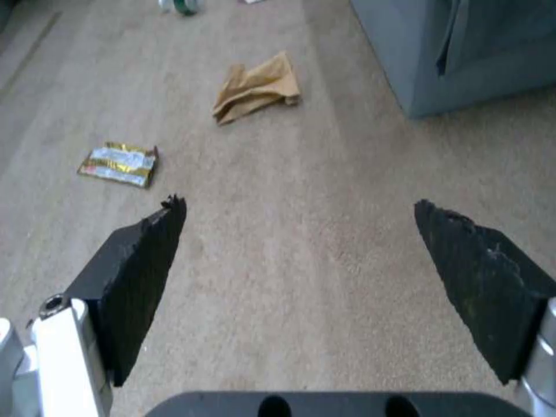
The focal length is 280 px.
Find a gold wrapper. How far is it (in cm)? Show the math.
Position in the image: (119, 164)
Edge pixels: (114, 181), (122, 143)
Span in the image = √((122 − 114)² + (181 − 143)²) = 39 px
Actual span ≈ 7.7 cm
Distance from the camera = focal length × actual span ÷ span in the image = 280 × 7.7 ÷ 39 = 55.3 cm
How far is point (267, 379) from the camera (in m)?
0.343
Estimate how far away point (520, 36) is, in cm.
35.7
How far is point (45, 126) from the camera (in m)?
0.741
